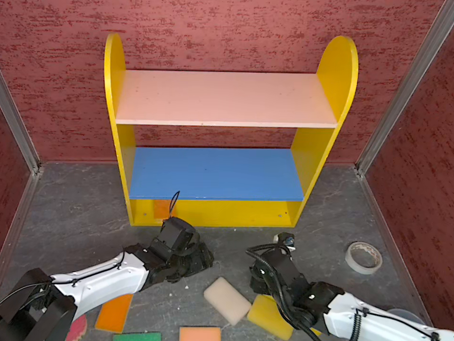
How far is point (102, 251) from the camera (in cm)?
101.0
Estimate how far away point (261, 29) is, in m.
0.895
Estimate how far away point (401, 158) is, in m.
1.070
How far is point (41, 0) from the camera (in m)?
0.846
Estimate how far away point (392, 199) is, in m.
1.115
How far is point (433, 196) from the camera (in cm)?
93.1
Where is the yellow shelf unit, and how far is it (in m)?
(221, 188), 0.928 m
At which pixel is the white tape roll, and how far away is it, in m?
(361, 258), 1.001 m
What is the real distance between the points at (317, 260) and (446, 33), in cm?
68.3
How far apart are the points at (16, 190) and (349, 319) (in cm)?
105.2
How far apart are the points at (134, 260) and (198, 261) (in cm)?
20.7
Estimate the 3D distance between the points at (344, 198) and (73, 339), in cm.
93.4
